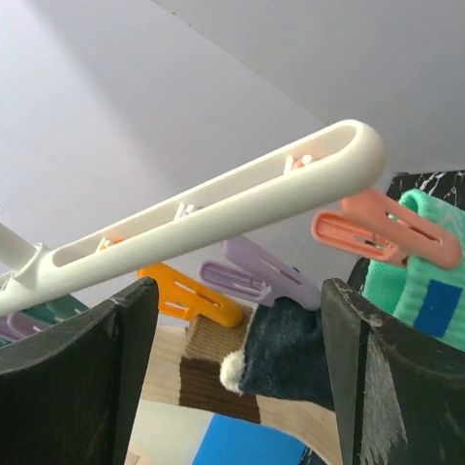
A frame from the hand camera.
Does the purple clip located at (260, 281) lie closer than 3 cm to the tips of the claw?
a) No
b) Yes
a
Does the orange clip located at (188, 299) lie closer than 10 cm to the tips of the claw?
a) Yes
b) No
a
